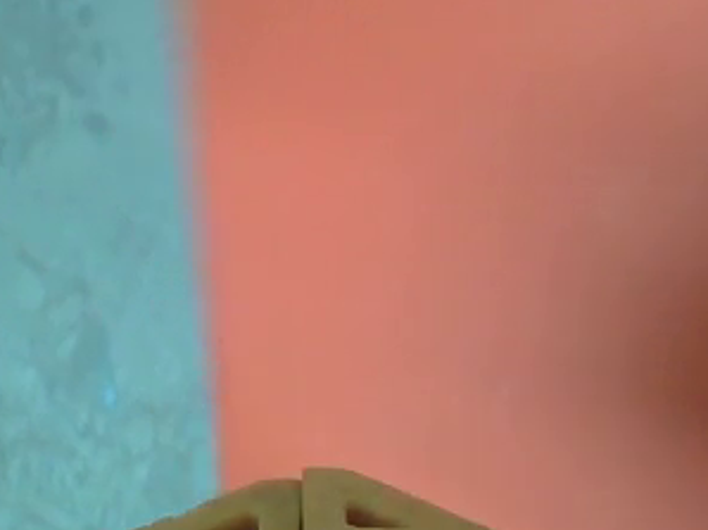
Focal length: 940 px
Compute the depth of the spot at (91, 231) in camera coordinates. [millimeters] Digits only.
348
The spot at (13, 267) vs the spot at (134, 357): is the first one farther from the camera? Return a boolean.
true
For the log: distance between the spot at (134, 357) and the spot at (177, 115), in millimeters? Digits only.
85
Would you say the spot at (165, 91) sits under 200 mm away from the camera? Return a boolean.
false
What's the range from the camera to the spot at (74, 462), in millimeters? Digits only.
333
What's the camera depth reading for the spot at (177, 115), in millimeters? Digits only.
325
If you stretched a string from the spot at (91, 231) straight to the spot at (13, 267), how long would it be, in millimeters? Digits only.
56
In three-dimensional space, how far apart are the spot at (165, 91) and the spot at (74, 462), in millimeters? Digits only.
136
